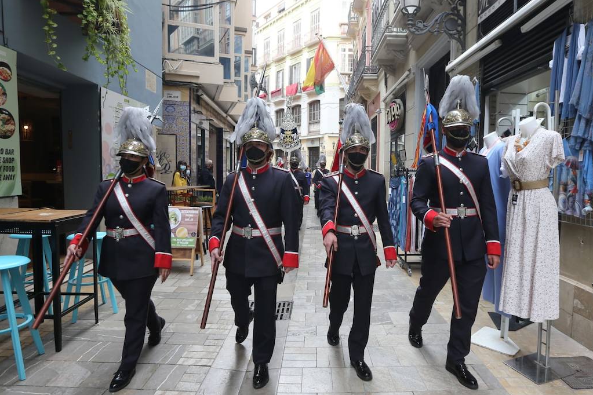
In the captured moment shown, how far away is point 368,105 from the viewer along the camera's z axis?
19.7 meters

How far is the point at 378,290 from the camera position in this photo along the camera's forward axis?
5.88m

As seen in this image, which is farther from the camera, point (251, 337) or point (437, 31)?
point (437, 31)

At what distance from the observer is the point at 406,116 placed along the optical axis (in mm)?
11186

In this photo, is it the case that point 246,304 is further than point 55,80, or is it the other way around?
point 55,80

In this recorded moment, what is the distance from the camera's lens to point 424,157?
3560 mm

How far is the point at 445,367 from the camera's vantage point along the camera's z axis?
3.51m

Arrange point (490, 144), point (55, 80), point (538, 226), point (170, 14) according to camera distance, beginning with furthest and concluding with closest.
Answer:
1. point (170, 14)
2. point (55, 80)
3. point (490, 144)
4. point (538, 226)

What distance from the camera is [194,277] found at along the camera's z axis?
22.1ft

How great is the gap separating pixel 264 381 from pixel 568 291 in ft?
10.5

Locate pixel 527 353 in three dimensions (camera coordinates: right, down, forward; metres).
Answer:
(2.23, 1.50, 3.83)

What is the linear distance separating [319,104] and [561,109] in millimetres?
35401

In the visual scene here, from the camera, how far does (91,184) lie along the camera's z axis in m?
7.84

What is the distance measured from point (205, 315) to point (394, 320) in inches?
89.9

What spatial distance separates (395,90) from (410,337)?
969 centimetres

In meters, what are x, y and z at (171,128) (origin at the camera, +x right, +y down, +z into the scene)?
(-3.68, -2.06, 12.56)

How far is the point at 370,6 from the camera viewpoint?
17.9 m

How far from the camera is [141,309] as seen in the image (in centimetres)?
342

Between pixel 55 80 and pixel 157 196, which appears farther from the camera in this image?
pixel 55 80

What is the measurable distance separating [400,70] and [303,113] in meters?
28.5

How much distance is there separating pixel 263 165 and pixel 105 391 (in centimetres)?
214

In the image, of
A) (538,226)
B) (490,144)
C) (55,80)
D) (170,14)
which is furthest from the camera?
(170,14)

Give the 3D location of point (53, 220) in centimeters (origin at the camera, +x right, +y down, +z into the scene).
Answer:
(-218, 21, 386)
